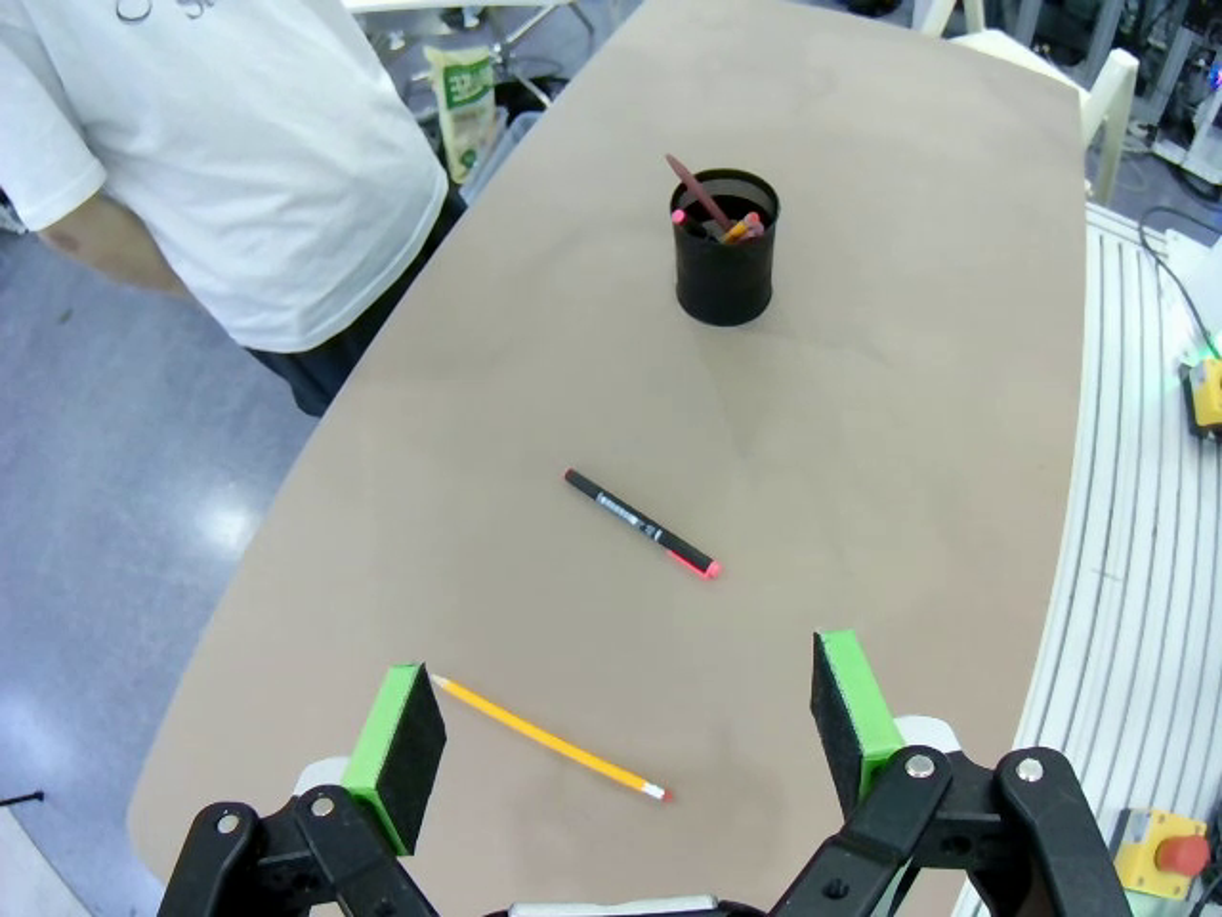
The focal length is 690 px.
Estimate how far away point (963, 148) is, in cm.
62.4
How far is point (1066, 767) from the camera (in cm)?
8.4
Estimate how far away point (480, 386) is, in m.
0.57
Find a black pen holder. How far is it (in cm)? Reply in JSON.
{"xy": [726, 253], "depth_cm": 48.2}
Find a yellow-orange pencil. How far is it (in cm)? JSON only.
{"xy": [550, 740], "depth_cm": 43.5}
